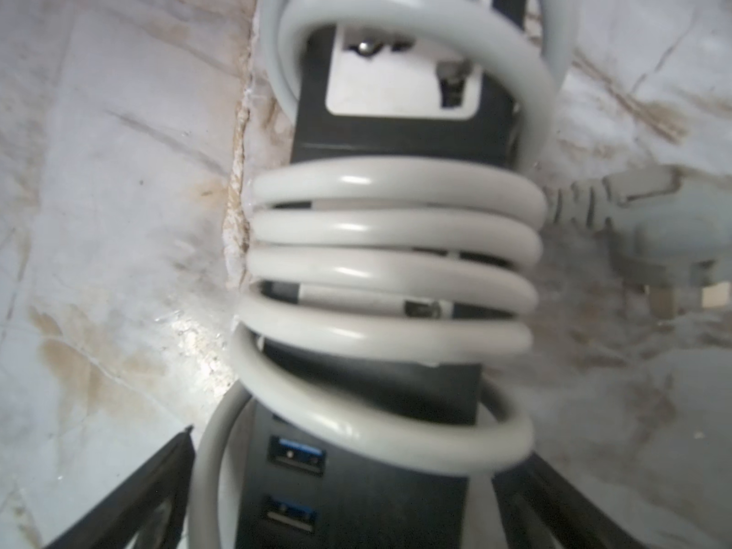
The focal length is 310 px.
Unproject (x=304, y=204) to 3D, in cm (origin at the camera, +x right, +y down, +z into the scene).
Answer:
(-1.3, -1.4, 6.3)

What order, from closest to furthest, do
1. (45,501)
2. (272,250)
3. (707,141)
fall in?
(272,250) → (45,501) → (707,141)

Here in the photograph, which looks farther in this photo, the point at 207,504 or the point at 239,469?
the point at 239,469

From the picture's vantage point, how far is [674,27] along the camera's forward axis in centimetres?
13.0

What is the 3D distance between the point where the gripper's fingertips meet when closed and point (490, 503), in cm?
5.5

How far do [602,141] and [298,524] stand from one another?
0.155 meters

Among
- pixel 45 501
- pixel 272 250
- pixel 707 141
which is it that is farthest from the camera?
pixel 707 141

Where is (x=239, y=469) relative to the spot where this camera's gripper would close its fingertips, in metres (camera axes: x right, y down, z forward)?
(-0.039, 0.014, 0.010)

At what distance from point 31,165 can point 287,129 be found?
106 millimetres

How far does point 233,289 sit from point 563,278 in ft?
0.401

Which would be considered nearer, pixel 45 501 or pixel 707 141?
pixel 45 501

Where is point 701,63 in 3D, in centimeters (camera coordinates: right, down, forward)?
(13.0, -7.7, 12.9)

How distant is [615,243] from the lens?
109 mm

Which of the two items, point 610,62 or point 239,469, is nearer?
point 239,469

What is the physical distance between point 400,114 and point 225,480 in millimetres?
121

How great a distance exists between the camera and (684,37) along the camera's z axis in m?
0.130

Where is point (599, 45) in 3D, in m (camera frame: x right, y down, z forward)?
(0.092, -0.085, 0.129)

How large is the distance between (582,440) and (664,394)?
33mm

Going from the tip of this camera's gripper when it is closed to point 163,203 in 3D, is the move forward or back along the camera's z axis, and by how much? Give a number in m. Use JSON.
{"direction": "forward", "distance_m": 0.021}

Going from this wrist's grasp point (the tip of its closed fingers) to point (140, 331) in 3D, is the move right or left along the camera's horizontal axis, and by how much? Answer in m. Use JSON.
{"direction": "left", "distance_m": 0.079}

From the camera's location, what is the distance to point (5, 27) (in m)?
0.122

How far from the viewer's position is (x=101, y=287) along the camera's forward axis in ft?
0.366

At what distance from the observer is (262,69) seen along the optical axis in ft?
0.404

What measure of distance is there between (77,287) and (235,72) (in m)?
0.102

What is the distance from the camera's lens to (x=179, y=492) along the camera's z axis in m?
0.083

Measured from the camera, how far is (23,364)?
0.108 meters

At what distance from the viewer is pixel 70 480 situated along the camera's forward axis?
0.341 feet
